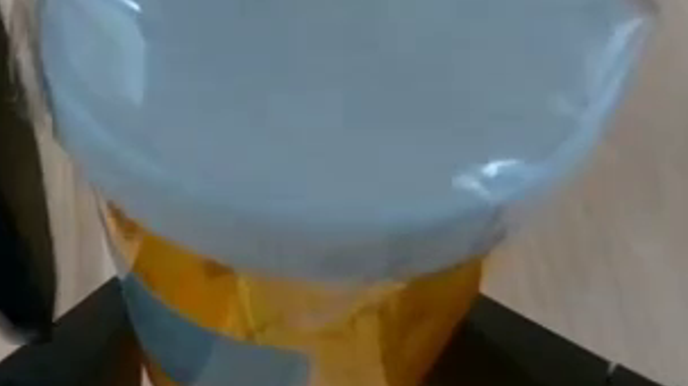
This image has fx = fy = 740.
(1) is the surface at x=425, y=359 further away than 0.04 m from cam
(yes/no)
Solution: Yes
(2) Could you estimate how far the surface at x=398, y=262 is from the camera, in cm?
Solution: 5.2
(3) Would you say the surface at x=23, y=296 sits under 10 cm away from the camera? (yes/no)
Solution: Yes
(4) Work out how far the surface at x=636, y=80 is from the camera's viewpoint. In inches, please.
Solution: 6.5
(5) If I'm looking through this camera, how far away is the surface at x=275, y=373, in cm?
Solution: 7.1
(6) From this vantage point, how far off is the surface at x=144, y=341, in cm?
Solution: 8.4
